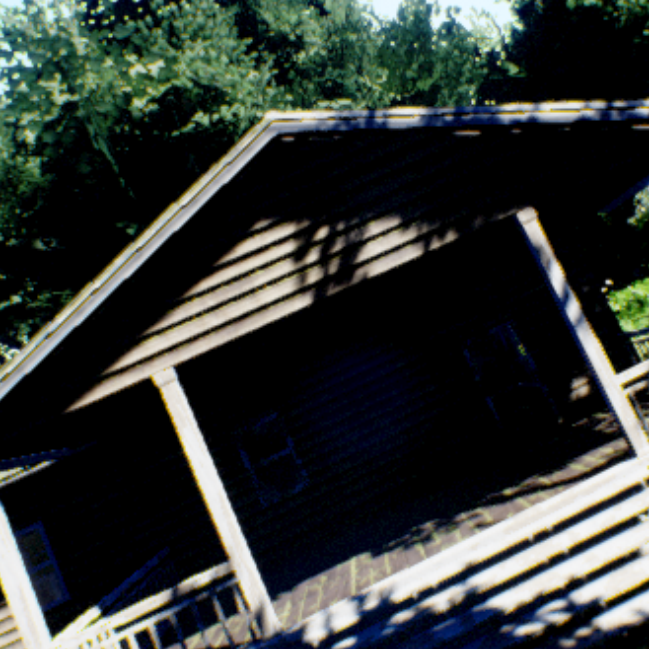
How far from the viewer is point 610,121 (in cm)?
754

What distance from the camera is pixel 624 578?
6.38 metres

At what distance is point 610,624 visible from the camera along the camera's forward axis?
609 cm

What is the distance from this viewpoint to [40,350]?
756cm

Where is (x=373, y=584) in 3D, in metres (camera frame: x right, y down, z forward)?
(0.62, 3.14, 7.74)

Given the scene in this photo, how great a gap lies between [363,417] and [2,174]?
15.1 m

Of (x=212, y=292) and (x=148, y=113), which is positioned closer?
(x=212, y=292)

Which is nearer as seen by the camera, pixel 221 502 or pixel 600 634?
pixel 600 634

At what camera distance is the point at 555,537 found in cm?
723

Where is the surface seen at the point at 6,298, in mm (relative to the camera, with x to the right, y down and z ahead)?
(-10303, -881, 21577)

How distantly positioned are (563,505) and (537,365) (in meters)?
5.58

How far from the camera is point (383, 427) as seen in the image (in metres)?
12.7

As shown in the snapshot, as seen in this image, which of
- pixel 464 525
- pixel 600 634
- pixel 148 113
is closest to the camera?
pixel 600 634

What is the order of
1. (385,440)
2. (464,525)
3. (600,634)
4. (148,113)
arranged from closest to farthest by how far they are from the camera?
(600,634)
(464,525)
(385,440)
(148,113)

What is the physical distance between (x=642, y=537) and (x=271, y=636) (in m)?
4.34

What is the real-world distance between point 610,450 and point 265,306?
529 centimetres

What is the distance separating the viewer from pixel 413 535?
9.41 meters

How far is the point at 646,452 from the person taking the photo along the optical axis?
7.56 meters

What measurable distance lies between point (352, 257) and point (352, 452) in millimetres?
5781

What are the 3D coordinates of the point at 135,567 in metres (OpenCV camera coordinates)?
(-3.59, 4.65, 12.68)

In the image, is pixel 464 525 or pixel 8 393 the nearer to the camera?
pixel 8 393

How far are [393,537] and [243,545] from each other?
2984mm

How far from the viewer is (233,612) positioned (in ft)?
32.9
